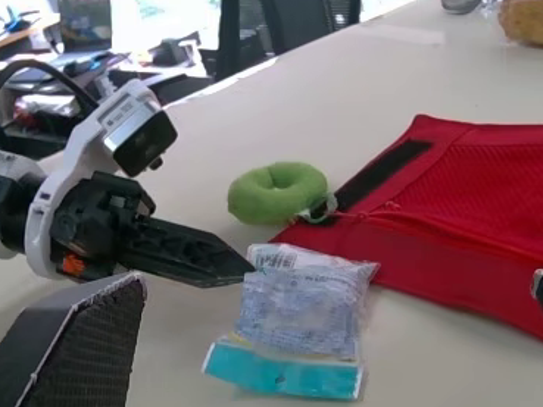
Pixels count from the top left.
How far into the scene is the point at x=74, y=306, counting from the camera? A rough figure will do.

I'd say 7 centimetres.

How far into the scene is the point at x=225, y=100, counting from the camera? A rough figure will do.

I'd say 67 centimetres.

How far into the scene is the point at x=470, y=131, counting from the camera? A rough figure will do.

I'd say 43 centimetres.

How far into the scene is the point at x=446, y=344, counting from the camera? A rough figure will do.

I'd say 27 centimetres.

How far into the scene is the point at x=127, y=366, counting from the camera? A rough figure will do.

I'd say 9 centimetres.

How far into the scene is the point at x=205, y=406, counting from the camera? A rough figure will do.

I'd say 27 centimetres.

